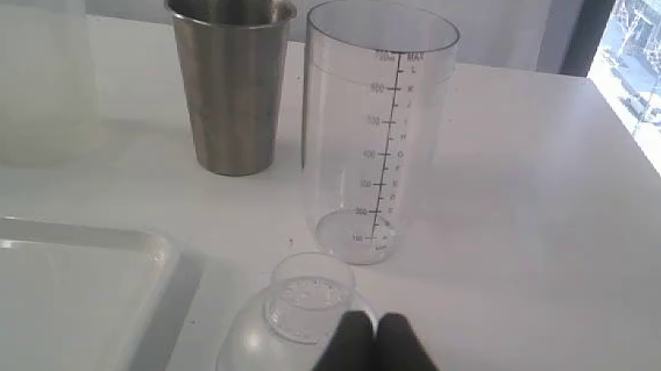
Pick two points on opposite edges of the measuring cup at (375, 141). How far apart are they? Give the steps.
Physical span ≈ 16.6 cm
Endpoints: (368, 263), (385, 2)
Span in the image = √((385 - 368)² + (263 - 2)²) = 262 px
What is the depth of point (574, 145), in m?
0.573
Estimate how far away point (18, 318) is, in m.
0.320
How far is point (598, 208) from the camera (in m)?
0.482
